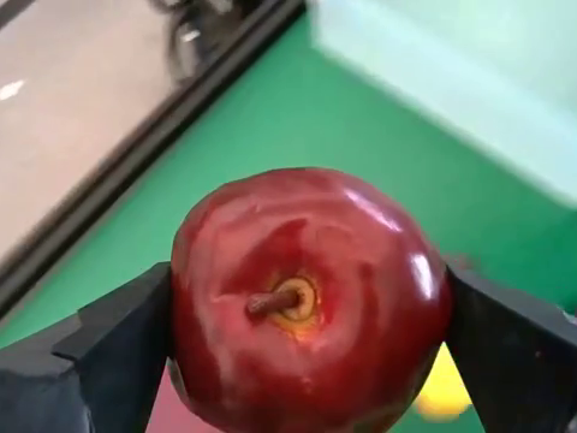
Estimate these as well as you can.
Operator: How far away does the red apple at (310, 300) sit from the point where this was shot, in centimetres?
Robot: About 8.1 cm.
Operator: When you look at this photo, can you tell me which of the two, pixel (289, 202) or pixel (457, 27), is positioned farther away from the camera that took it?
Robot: Pixel (457, 27) sits farther back.
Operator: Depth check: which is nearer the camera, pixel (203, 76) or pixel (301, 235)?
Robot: Pixel (301, 235), by the look of it.
